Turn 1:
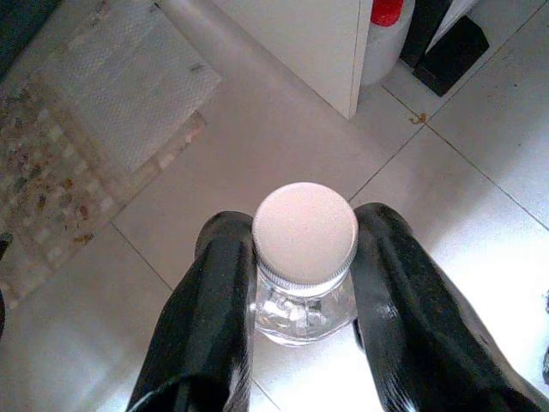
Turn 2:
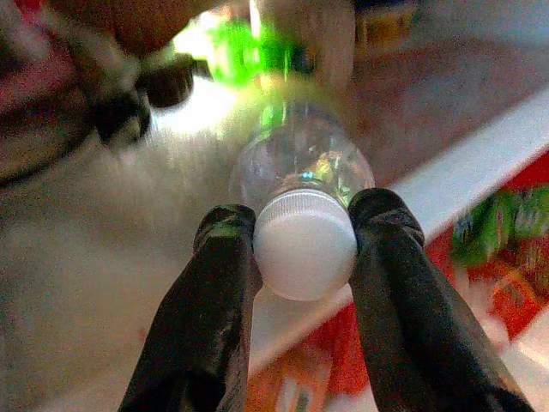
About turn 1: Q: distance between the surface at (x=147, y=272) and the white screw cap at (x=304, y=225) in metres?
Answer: They're about 0.739m apart.
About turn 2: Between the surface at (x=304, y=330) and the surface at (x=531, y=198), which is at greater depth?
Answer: It would be the surface at (x=531, y=198).
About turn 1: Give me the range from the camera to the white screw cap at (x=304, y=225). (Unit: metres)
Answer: The camera is 0.087m from the white screw cap at (x=304, y=225).
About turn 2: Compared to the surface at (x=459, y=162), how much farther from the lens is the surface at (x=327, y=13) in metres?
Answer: Looks like 0.094m.
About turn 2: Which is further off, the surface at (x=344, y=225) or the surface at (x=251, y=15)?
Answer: The surface at (x=251, y=15) lies farther out.
